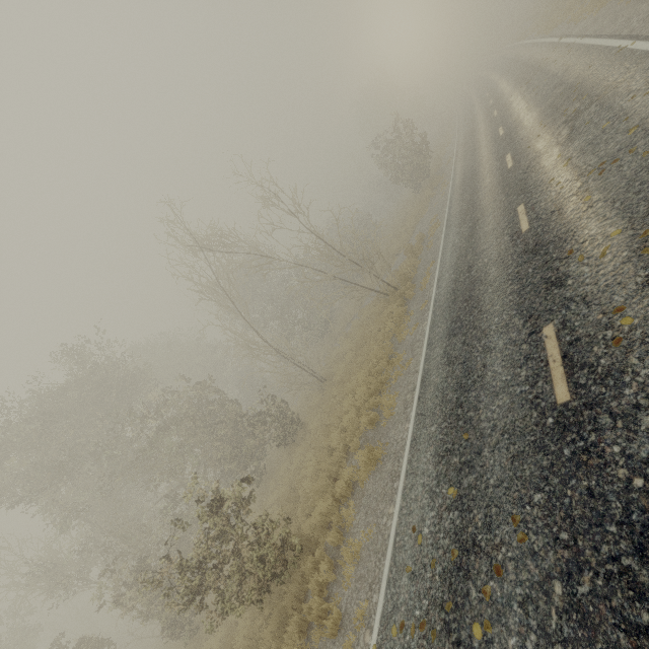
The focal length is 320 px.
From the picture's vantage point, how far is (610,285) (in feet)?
14.9

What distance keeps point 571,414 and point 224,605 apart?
8.43m

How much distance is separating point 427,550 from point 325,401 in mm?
12224

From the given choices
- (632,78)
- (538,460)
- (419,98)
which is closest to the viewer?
(538,460)

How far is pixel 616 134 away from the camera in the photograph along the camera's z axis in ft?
21.7

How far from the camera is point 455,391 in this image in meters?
6.53

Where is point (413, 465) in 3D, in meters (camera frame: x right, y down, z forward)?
(1.78, 2.84, 6.52)

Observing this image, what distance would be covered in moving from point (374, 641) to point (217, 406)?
46.7 ft

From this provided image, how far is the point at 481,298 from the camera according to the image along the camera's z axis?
25.3ft

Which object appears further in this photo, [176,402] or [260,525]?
[176,402]

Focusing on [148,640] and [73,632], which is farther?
[73,632]

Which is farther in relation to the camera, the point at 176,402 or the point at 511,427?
the point at 176,402

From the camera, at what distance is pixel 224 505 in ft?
26.9

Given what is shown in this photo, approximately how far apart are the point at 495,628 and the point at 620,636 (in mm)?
1240

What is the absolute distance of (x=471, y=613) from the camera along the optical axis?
3.72m

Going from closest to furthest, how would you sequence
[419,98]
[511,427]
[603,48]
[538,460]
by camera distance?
[538,460] → [511,427] → [603,48] → [419,98]

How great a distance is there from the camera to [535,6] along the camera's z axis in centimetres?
2817

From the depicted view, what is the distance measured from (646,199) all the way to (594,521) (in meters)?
4.74

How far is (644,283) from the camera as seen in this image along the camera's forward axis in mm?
4102

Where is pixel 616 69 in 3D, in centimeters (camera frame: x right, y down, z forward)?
(750, -656, 834)

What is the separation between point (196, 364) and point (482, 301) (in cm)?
3097

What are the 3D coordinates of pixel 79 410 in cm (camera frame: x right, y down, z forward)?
(-1316, 460, 1744)

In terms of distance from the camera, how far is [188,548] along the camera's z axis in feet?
56.5
